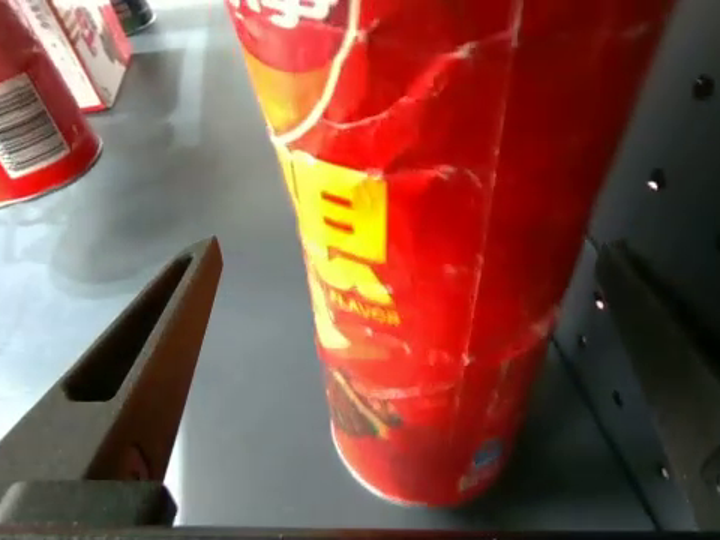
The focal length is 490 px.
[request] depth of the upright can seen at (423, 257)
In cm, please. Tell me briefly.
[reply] The upright can seen at (423, 257) sits 7.5cm from the camera.
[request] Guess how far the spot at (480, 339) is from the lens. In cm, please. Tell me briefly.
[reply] Seen from the camera, the spot at (480, 339) lies at a depth of 9.0cm.
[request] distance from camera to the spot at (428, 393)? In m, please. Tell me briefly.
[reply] The spot at (428, 393) appears at a camera distance of 0.105m.
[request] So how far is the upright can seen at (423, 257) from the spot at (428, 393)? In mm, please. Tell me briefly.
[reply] Straight-line distance, the upright can seen at (423, 257) to the spot at (428, 393): 42mm.
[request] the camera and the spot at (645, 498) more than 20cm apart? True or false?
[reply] false
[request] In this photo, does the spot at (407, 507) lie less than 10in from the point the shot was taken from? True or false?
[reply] true
